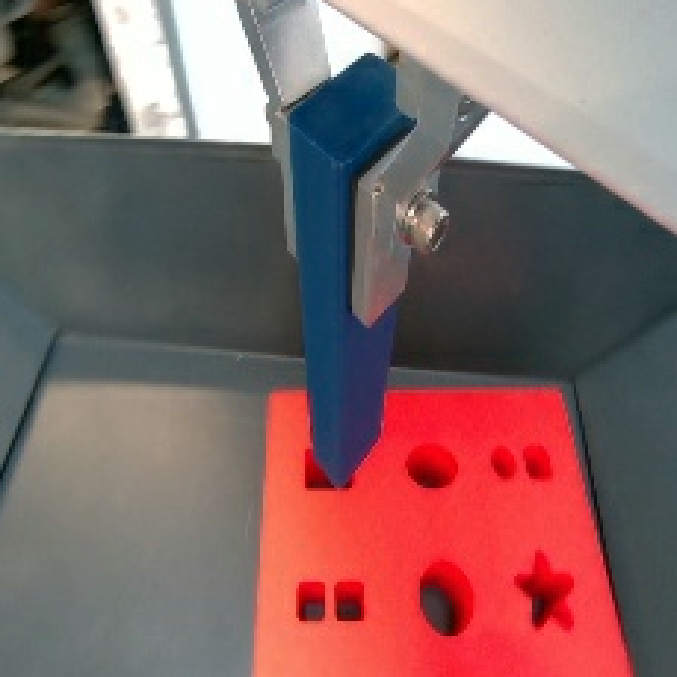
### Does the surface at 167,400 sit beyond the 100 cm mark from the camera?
no

